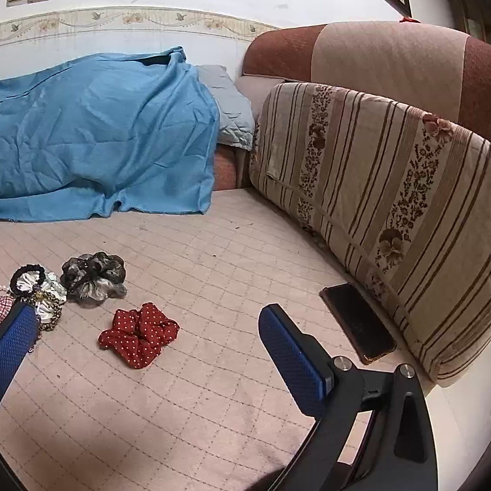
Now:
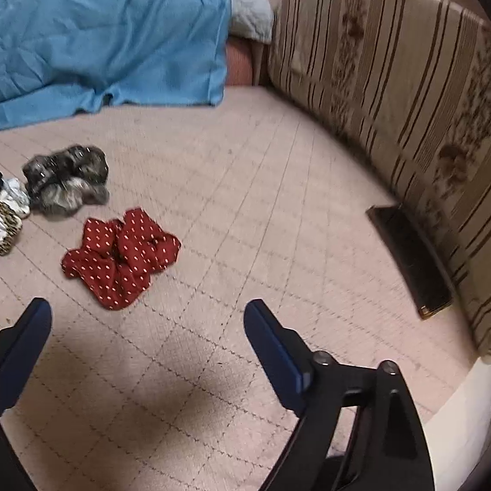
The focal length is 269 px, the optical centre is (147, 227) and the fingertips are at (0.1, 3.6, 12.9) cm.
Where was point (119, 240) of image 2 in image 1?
[141, 324]
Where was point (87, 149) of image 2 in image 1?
[111, 258]
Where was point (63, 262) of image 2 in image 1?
[101, 338]
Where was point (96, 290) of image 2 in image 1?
[125, 356]
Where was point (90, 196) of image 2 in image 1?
[113, 291]
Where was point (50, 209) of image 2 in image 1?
[84, 300]
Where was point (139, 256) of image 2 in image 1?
[153, 335]
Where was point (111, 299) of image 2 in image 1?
[136, 361]
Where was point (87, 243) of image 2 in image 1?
[118, 326]
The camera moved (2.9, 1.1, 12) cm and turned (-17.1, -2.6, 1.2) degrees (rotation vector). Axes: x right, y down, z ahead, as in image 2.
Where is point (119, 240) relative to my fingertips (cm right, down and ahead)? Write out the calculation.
Same point in image 1: (141, 324)
Lens distortion: small
With the camera's turn undone = (141, 324) rotated by (17.1, 2.6, -1.2) degrees = (154, 240)
Disparity in x = 154 - 119 = 35 px
Pixels from centre = 154 - 147 = 7 px
Depth = (focal length × move right - pixels from centre × move ahead) / disparity = (269 × 2.9 - 7 × 12) / 35 = (780.1 - 84) / 35 = 696.1 / 35 = 19.9 cm
Right of the camera = (x - centre x) × depth / focal length = (119 - 147) × 19.9 / 269 = -2.1 cm
Down from the camera = (y - centre y) × depth / focal length = (240 - 227) × 19.9 / 269 = 1.0 cm
From the fingertips = (right, down, depth) - fingertips = (-2.1, 1.0, 19.9) - (0.1, 3.6, 12.9) = (-2.2, -2.6, 7.0) cm
Between the fingers? no
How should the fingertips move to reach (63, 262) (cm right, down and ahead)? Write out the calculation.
Same point in image 1: (101, 338)
Lens distortion: small
With the camera's turn undone = (101, 338) rotated by (17.1, 2.6, -1.2) degrees = (118, 252)
Disparity in x = 118 - 63 = 55 px
Pixels from centre = 118 - 147 = -29 px
Depth = (focal length × move right - pixels from centre × move ahead) / disparity = (269 × 2.9 - (-29) × 12) / 55 = (780.1 - (-348)) / 55 = 1128.1 / 55 = 20.5 cm
Right of the camera ≈ -6.7 cm
Down from the camera ≈ 2.8 cm
From the fingertips = (right, down, depth) - fingertips = (-6.7, 2.8, 20.5) - (0.1, 3.6, 12.9) = (-6.8, -0.8, 7.6) cm
Between the fingers? no
